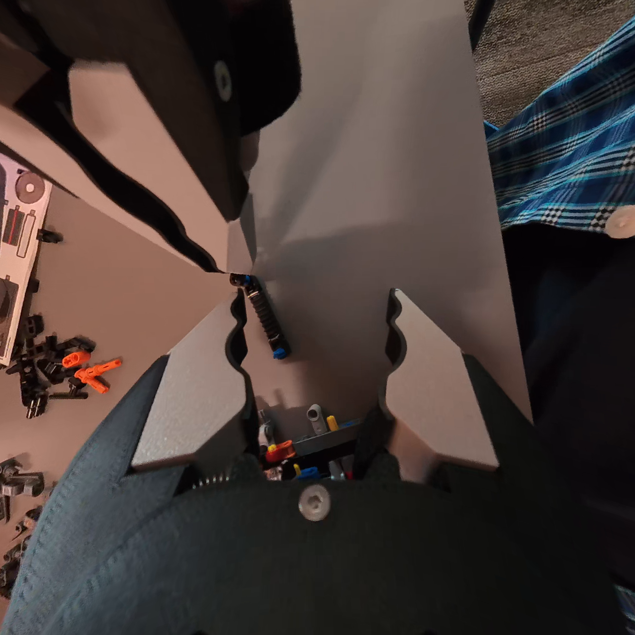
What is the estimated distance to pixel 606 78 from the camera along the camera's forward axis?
0.411ft

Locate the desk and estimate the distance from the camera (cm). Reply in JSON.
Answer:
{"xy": [360, 172], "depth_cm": 15.2}

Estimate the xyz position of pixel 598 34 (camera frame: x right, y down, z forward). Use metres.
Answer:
(0.776, -0.780, 0.735)

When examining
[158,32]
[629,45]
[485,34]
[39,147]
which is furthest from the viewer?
[485,34]

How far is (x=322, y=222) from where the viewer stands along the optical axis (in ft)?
0.515

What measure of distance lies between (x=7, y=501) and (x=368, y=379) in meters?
0.306

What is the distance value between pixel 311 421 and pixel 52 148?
150 millimetres

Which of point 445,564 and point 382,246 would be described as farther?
point 382,246

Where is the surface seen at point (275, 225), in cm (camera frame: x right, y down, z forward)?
(-2.6, -5.6, 16.2)

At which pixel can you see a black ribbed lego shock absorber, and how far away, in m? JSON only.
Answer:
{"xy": [268, 319], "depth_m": 0.158}

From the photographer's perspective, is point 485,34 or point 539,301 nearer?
point 539,301

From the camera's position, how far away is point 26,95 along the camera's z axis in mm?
62

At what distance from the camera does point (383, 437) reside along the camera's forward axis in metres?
0.075

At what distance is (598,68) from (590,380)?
144mm

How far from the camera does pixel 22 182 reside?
0.196m

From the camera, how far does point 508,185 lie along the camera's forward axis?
0.194 metres

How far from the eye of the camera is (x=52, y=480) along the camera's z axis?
0.206m

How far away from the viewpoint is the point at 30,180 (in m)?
0.194

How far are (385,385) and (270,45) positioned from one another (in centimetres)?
9.2
